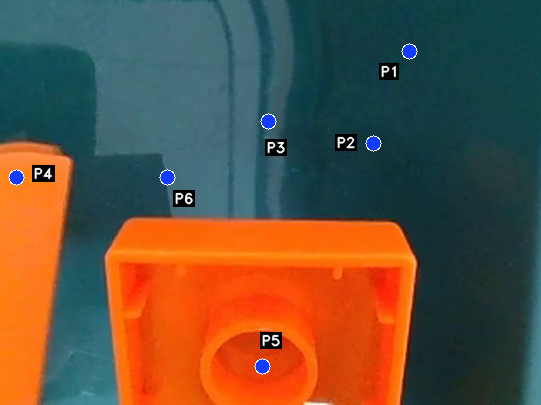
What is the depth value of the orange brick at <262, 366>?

76 mm.

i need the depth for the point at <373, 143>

115 mm.

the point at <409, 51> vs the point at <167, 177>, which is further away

The point at <167, 177>.

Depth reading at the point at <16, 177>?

90 mm.

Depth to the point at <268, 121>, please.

132 mm.

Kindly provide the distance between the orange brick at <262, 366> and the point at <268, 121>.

66 mm.

